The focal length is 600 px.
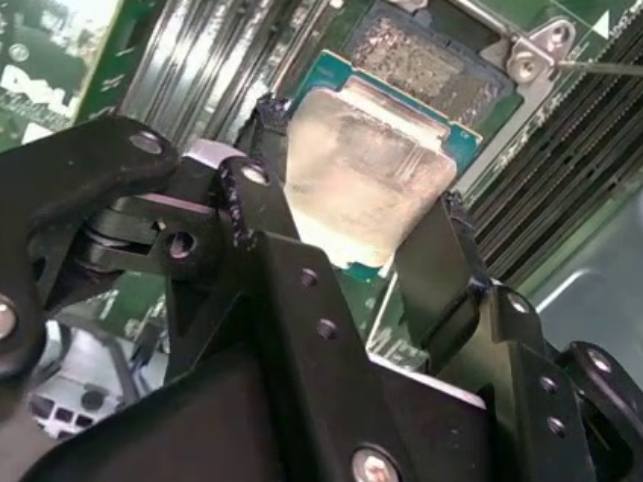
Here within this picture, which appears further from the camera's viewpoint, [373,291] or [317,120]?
[373,291]

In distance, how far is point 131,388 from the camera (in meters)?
0.228

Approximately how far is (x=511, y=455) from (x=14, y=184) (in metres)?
0.075

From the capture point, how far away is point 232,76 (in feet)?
0.600

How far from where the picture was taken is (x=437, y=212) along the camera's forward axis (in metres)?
0.150

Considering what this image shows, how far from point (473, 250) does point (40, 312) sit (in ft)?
0.317

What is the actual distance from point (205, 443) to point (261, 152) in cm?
7.6

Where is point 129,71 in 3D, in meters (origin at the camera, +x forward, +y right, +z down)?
(0.174, -0.056, -0.050)

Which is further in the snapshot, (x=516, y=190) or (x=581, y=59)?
(x=516, y=190)

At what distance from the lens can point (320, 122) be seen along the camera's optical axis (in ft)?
0.452

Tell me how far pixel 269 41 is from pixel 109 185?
3.99 inches

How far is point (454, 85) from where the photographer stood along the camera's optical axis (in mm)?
183

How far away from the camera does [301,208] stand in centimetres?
15.1

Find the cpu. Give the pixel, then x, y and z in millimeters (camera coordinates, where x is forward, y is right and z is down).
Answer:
(381, 146), at (142, 14, -22)

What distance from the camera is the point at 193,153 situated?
0.392ft

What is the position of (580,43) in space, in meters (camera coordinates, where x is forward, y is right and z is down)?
(0.179, 0.078, -0.060)

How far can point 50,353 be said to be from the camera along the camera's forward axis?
0.268 metres

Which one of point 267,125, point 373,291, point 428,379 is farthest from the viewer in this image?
point 373,291
